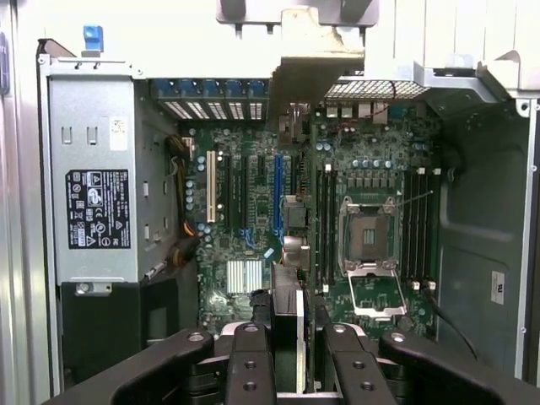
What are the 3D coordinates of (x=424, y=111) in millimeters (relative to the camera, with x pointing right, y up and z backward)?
(185, 113, -392)

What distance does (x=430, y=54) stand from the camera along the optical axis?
42.9cm

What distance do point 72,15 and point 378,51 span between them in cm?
39.1

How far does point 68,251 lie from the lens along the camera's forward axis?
0.266 m

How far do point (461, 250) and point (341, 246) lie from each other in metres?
0.136

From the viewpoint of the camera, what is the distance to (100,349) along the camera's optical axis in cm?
27.3

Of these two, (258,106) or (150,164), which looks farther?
(258,106)

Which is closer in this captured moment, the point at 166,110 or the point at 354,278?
the point at 166,110

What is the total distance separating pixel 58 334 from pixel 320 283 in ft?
0.922

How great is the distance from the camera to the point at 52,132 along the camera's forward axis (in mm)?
260

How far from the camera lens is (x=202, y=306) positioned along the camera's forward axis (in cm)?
41.9

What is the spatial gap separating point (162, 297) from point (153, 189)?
0.328 ft

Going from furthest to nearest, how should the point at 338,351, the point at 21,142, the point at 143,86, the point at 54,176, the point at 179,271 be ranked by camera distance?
the point at 21,142 → the point at 179,271 → the point at 143,86 → the point at 54,176 → the point at 338,351

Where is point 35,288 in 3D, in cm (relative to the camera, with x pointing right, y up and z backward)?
(-30.4, -10.6, -42.7)

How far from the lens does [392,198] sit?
41.9cm

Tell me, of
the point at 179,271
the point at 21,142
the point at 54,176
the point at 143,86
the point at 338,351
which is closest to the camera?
the point at 338,351

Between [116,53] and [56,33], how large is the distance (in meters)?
0.233

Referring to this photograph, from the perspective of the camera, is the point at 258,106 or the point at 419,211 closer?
the point at 258,106

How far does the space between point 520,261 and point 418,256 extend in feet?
0.469

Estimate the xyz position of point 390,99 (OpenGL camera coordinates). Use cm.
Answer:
(13.7, 12.2, -37.5)

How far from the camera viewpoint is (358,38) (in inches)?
16.73

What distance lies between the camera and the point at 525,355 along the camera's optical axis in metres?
0.287

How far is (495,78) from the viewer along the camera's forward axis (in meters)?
0.269
